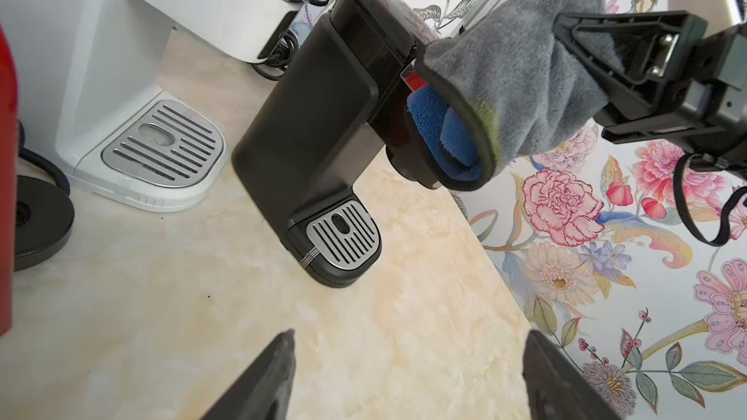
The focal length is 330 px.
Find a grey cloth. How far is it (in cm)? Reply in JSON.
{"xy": [517, 87], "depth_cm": 20.1}
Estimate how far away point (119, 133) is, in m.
0.275
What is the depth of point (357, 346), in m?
0.332
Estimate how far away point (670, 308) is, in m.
0.543
